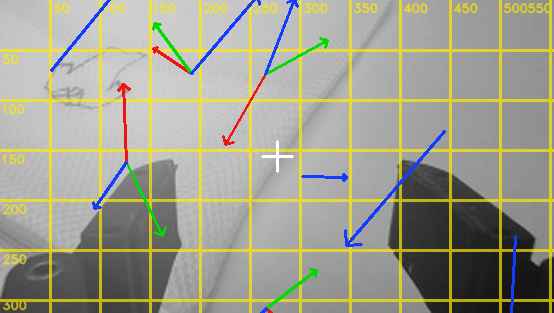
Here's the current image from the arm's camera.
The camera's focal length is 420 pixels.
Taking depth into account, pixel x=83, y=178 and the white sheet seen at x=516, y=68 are 27.1 centimeters apart.
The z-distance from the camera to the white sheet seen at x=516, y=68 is 28.1 centimeters.
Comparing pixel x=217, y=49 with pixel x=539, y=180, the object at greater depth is pixel x=217, y=49.
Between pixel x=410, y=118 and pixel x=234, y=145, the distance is 10.2 centimeters.
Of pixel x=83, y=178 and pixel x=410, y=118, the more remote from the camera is pixel x=410, y=118.
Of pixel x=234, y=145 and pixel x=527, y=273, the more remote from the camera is pixel x=234, y=145.
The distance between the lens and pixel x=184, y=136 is 23.4 centimeters.
